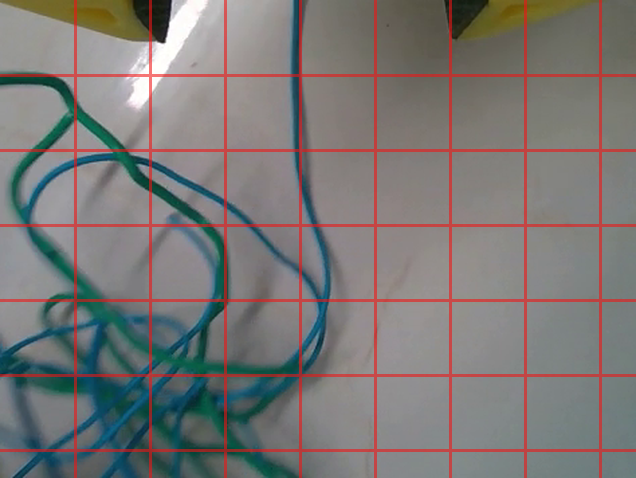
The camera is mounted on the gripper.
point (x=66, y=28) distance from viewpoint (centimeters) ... 15.8
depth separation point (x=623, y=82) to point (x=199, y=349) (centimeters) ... 5.2
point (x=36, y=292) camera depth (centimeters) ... 18.9
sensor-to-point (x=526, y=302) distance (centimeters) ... 14.5
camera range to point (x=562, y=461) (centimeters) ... 15.5
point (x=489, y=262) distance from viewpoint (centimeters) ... 14.4
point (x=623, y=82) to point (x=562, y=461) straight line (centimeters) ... 10.6
